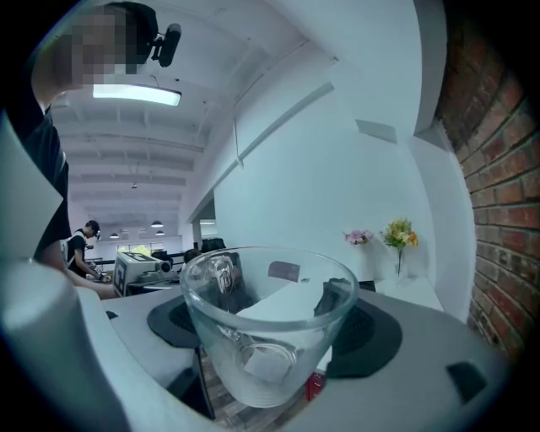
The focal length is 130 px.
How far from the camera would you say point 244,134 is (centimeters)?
137.6
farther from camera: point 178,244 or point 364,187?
point 178,244
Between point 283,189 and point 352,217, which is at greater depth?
point 283,189
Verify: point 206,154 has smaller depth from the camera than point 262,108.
no
